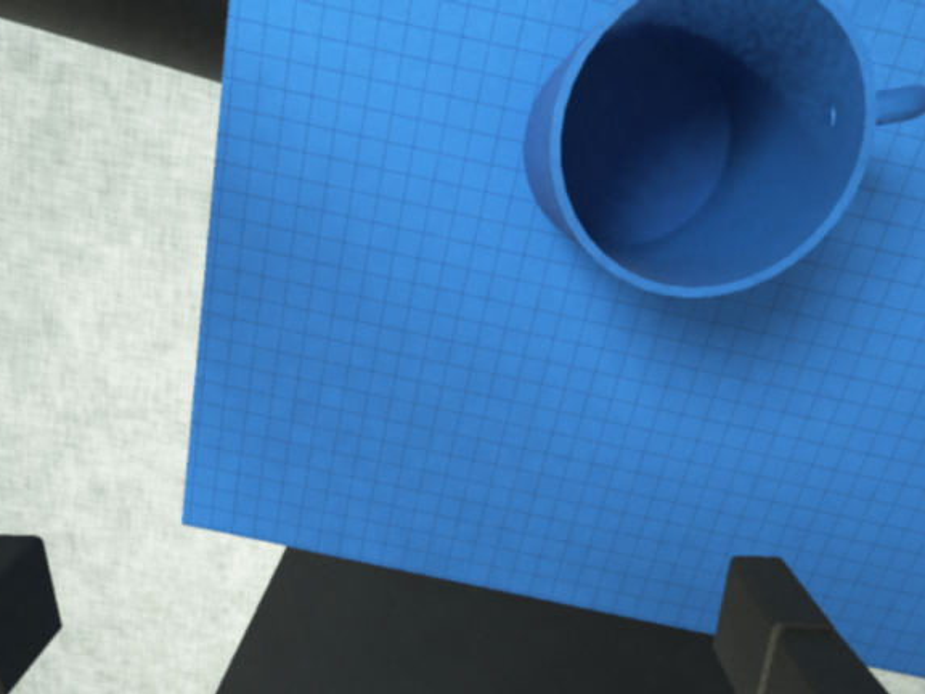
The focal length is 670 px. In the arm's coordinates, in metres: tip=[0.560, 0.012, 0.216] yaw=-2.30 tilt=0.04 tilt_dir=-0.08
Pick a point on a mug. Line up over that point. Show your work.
Mug: pixel (709, 138)
Spot straight below the gripper: (443, 304)
Error right in the picture ≈ 0.113 m
Error up in the picture ≈ 0.076 m
Picture right, in the arm's axes = (cos(yaw), sin(yaw)) = (cos(-2.30), sin(-2.30)) = (-0.666, -0.746)
Picture up, in the arm's axes = (-sin(yaw), cos(yaw)) = (0.746, -0.666)
Move = error right × picture right + error up × picture up = 0.113 × (-0.666, -0.746) + 0.076 × (0.746, -0.666) = (-0.019, -0.135) m
Target = tip + move = (0.560, 0.012) + (-0.019, -0.135) = (0.541, -0.123) m
Length of the move = √((-0.019)² + (-0.135)²) = 0.136 m
Lined up already (within 0.02 m)? 0.136 ≥ 0.02, so no
